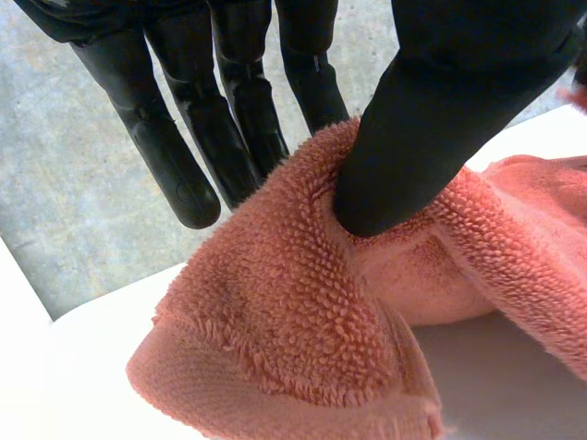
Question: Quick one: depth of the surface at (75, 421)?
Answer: 31.4 cm

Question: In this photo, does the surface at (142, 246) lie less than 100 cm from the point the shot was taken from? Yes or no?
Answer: Yes

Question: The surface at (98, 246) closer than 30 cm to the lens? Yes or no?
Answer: No

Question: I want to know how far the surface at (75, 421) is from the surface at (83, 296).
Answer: 38.4 cm

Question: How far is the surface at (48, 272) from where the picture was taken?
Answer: 62.7 cm

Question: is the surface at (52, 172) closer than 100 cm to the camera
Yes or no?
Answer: Yes

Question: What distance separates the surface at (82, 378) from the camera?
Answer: 38.3 cm

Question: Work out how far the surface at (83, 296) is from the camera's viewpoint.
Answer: 64.8 cm

